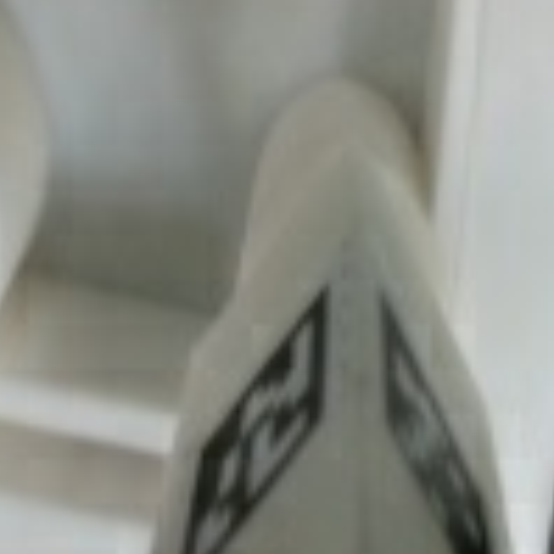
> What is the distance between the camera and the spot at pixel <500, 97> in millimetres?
I'd estimate 129 millimeters.
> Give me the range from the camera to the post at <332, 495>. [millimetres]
75 millimeters, roughly.
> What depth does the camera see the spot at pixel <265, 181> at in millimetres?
Around 151 millimeters.
